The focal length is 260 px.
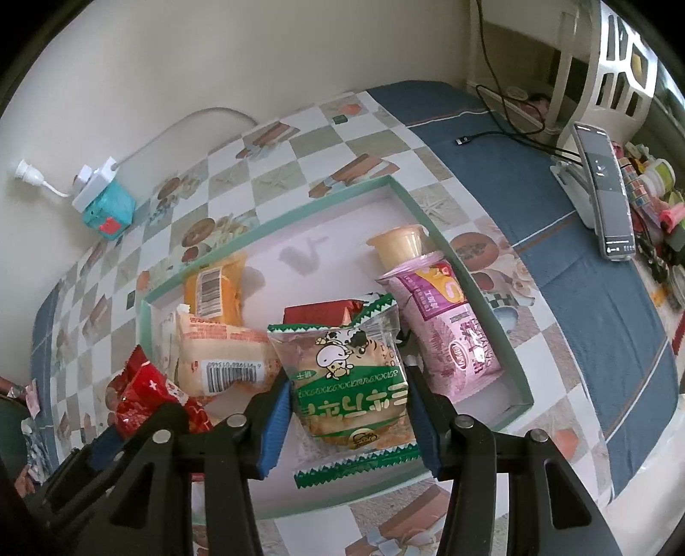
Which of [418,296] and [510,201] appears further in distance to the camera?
[510,201]

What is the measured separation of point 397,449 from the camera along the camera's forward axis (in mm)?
107

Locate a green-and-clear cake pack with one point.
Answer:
(349, 377)

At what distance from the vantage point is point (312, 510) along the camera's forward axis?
132 mm

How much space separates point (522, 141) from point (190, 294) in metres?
0.447

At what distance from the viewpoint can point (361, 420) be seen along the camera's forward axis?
0.330ft

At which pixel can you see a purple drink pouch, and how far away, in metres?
(450,325), 0.150 metres

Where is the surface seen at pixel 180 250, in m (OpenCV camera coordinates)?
(-0.205, -0.062, 0.274)

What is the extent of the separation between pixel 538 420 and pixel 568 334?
8.0cm

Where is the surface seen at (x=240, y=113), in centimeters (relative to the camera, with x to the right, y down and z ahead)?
(-17.9, -31.6, 33.1)

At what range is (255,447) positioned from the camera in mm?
69

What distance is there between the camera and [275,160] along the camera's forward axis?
1.002 ft

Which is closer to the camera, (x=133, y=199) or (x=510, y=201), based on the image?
(x=510, y=201)

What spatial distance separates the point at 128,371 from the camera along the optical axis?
3.90 inches

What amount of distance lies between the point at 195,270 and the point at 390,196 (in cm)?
20.4

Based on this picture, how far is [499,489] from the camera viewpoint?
0.135 meters

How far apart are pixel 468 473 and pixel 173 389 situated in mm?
131

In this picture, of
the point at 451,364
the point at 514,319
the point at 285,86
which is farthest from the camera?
the point at 285,86

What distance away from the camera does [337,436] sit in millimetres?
100
